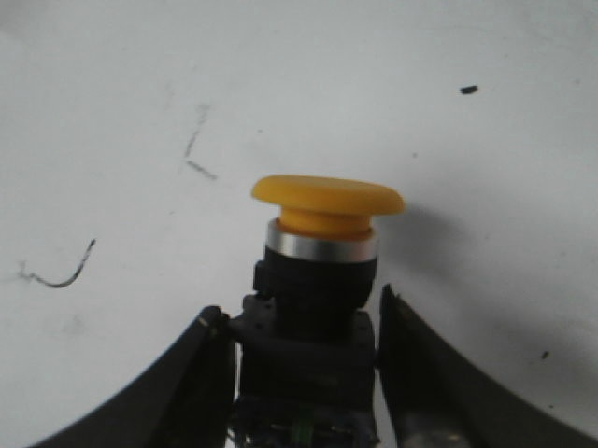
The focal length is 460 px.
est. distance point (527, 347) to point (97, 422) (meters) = 0.158
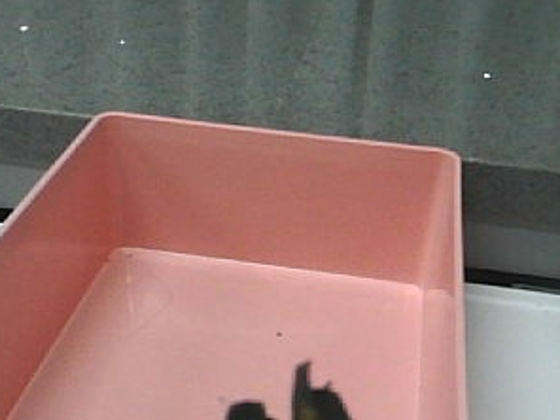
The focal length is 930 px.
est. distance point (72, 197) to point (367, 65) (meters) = 0.292
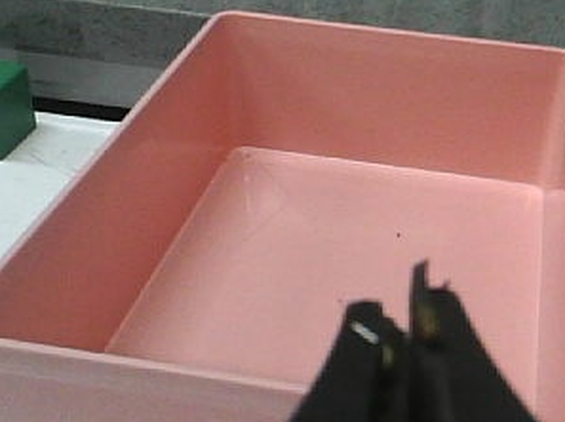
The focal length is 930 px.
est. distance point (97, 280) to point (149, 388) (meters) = 0.135
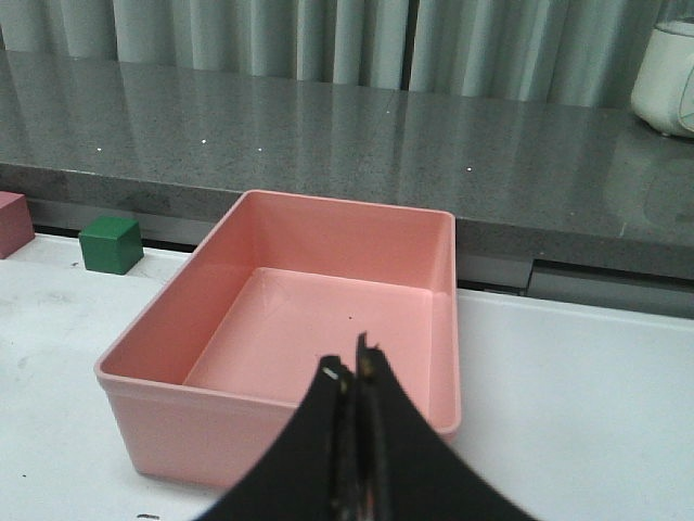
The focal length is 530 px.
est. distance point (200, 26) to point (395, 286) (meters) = 0.843
